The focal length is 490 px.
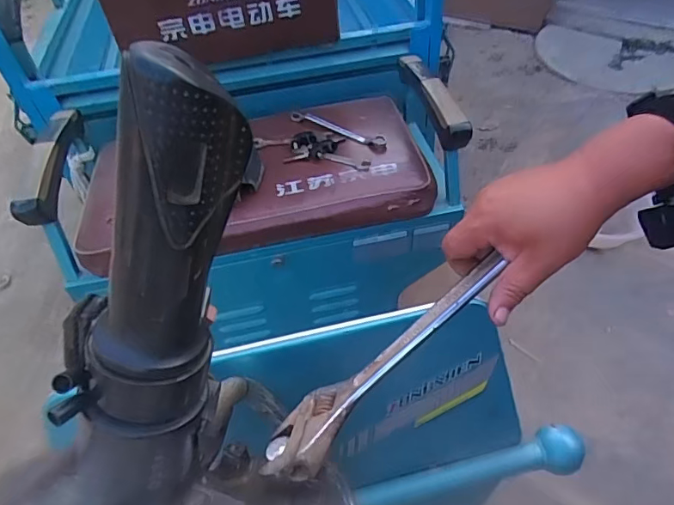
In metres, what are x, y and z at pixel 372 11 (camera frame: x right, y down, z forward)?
(0.104, -0.692, 1.410)

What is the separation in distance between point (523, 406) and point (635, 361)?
1.089 ft

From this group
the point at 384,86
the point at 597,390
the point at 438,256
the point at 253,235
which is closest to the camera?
the point at 253,235

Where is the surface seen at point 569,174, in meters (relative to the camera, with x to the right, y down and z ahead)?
(0.167, -0.056, 0.347)

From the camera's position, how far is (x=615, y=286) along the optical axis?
4.421 ft

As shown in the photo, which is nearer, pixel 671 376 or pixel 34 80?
pixel 34 80

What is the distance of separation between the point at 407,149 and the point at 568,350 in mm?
753

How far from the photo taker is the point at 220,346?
99.1 cm

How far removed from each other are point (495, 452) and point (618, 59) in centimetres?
205.6

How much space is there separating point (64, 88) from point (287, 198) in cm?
49.8

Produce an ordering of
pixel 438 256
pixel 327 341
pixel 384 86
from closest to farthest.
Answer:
pixel 327 341 < pixel 438 256 < pixel 384 86

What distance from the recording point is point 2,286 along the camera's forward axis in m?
1.580

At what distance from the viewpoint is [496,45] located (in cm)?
216.1

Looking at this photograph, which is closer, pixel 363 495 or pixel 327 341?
pixel 327 341

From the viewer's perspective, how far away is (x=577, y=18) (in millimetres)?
2264

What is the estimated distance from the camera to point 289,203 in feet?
2.729

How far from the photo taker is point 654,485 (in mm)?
1013

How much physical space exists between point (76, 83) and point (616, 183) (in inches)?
38.28

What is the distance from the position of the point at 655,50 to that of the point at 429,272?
187.8 centimetres

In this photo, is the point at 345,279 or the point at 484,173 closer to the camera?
the point at 345,279

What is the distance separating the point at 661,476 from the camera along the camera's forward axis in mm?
1021

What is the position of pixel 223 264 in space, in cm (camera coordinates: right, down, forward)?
(-19.0, 2.0, 84.0)

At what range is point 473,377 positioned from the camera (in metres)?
0.525
